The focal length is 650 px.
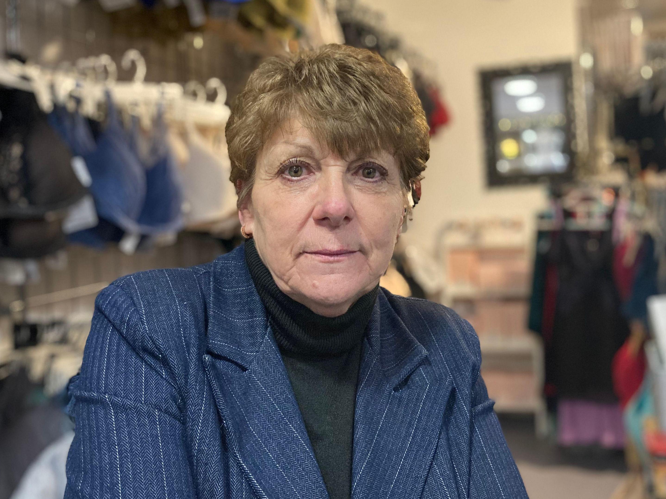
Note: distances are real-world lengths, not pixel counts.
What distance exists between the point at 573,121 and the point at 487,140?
65 cm

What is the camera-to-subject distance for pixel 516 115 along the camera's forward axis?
4992 millimetres

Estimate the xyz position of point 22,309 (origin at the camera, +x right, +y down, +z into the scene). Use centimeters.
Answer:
(-99, 19, 214)

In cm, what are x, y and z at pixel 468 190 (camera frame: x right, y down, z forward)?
(108, -47, 518)

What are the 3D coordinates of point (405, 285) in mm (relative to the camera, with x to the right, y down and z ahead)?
(345, 173, 3111)

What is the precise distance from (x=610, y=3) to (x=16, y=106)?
160 inches

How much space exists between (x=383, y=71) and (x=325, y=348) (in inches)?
15.3

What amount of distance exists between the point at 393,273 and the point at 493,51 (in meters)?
2.77

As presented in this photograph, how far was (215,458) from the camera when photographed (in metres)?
0.81

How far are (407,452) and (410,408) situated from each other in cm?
7

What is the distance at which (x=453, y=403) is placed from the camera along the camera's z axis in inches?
38.3

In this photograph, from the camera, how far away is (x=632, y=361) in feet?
11.4

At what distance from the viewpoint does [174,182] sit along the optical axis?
217cm

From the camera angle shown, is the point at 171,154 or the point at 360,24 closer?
the point at 171,154

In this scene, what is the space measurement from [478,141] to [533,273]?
1443 millimetres

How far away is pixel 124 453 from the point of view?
761mm

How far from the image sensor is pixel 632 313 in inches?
138

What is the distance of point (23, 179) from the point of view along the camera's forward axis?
5.61 feet

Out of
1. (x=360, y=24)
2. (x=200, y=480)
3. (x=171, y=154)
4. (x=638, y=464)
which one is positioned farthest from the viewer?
(x=360, y=24)

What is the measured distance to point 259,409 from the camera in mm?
875

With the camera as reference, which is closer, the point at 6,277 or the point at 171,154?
the point at 6,277

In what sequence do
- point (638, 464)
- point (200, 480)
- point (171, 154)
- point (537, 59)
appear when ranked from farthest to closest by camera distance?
point (537, 59) → point (638, 464) → point (171, 154) → point (200, 480)

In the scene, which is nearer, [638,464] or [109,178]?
[109,178]
